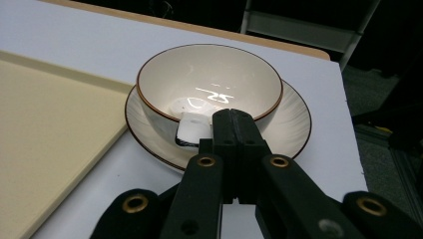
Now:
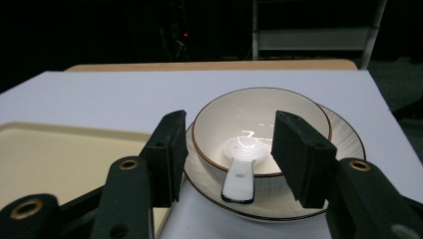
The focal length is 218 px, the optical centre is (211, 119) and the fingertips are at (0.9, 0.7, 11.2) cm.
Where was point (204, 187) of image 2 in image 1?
[143, 137]
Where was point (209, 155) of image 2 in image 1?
[155, 105]
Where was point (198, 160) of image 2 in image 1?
[141, 109]
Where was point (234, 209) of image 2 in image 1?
[171, 162]
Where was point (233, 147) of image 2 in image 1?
[180, 108]
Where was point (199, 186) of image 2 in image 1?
[138, 135]
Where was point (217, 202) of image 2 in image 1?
[155, 154]
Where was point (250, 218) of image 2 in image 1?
[181, 172]
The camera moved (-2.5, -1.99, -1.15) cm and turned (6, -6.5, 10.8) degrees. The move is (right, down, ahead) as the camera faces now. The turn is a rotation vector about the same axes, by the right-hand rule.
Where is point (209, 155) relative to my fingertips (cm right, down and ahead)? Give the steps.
In image 1: (155, 105)
Lens distortion: small
Without the rotation = (155, 105) rotated by (-6, 6.5, -10.8) degrees = (181, 136)
Parallax in x = 181 − 209 = -28 px
Pixels from centre = 181 − 211 = -30 px
Depth = (focal length × move right − pixels from centre × move ahead) ÷ parallax = (218 × (-2.5) − (-30) × (-1.15)) ÷ (-28) = (-545 − 34.5) ÷ (-28) = -579.5 ÷ (-28) = 20.7 cm
Right of the camera = (x − centre x) × depth ÷ focal length = (209 − 211) × 20.7 ÷ 218 = -0.2 cm
Down from the camera = (y − centre y) × depth ÷ focal length = (155 − 119) × 20.7 ÷ 218 = 3.4 cm
From the fingertips = (right, down, depth) − fingertips = (-0.2, 3.4, 20.7) − (0.9, 0.7, 11.2) = (-1.1, 2.7, 9.5) cm
Between the fingers? no
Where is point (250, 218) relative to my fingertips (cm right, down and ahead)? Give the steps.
In image 1: (181, 172)
Lens distortion: small
Without the rotation = (181, 172) rotated by (-6, 6.5, -10.8) degrees = (218, 199)
Parallax in x = 218 − 250 = -32 px
Pixels from centre = 218 − 211 = 7 px
Depth = (focal length × move right − pixels from centre × move ahead) ÷ parallax = (218 × (-2.5) − 7 × (-1.15)) ÷ (-32) = (-545 − (-8.05)) ÷ (-32) = -536.95 ÷ (-32) = 16.8 cm
Right of the camera = (x − centre x) × depth ÷ focal length = (250 − 211) × 16.8 ÷ 218 = 3.0 cm
Down from the camera = (y − centre y) × depth ÷ focal length = (218 − 119) × 16.8 ÷ 218 = 7.6 cm
From the fingertips = (right, down, depth) − fingertips = (3.0, 7.6, 16.8) − (0.9, 0.7, 11.2) = (2.1, 6.9, 5.6) cm
Between the fingers? no
